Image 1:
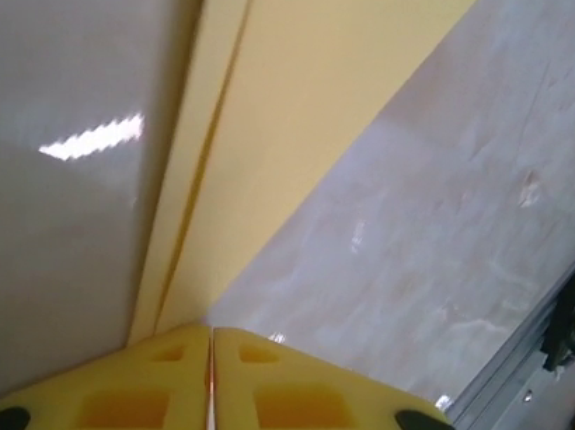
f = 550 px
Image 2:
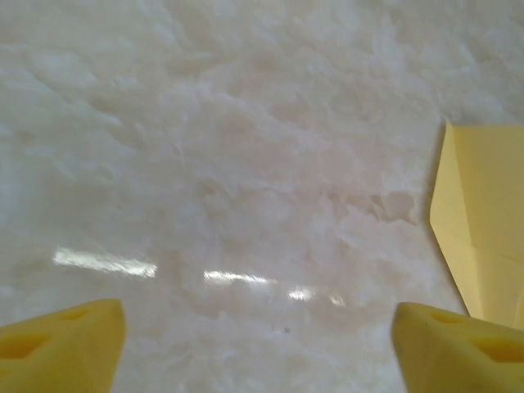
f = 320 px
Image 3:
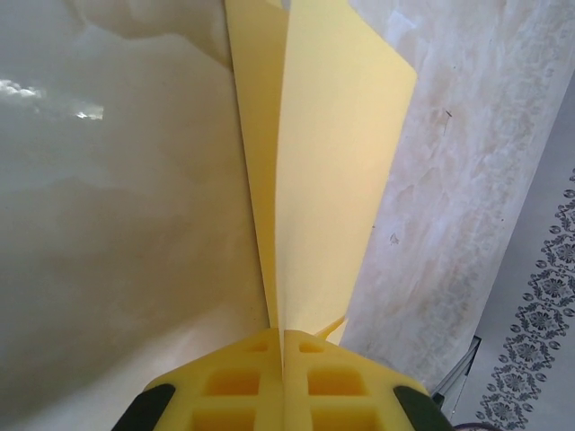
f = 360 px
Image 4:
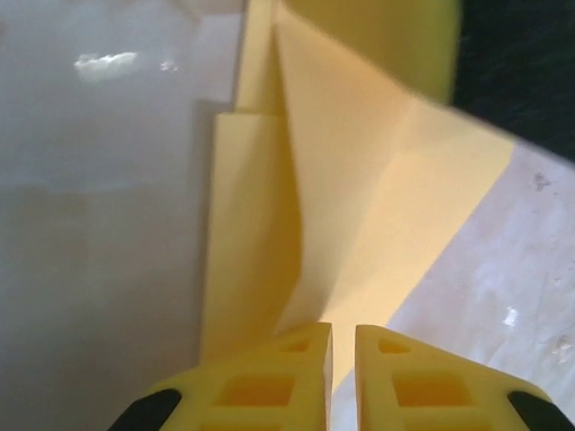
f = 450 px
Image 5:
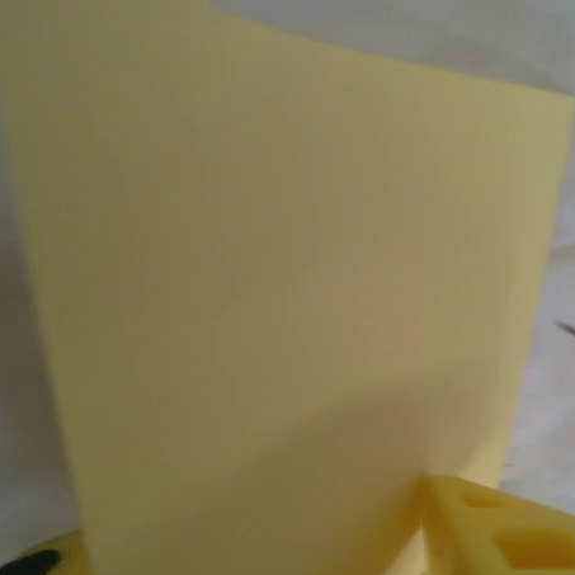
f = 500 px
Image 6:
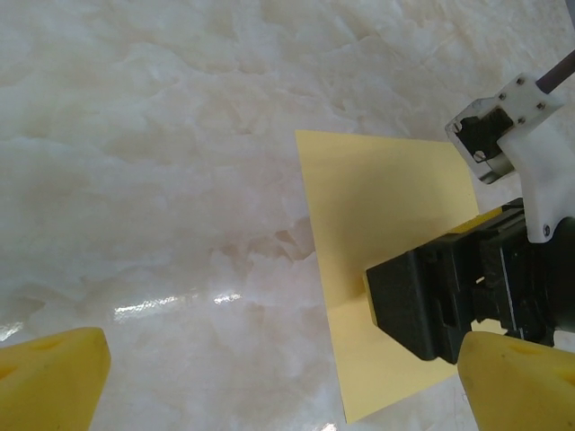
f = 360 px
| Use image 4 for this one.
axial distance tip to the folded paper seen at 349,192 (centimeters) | 2.1 |
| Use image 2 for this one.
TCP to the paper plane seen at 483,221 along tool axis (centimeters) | 15.9 |
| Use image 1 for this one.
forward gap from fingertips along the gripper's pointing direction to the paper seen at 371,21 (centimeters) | 2.8 |
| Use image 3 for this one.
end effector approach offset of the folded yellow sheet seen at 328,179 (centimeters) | 4.8 |
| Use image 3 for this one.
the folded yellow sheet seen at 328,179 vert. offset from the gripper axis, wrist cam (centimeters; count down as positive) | -3.0 |
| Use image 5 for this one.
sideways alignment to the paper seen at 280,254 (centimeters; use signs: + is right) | -0.9 |
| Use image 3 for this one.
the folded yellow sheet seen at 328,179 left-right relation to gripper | right |
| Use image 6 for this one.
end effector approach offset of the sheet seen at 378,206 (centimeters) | 17.0 |
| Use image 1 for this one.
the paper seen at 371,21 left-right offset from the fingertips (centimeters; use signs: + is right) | +2.8 |
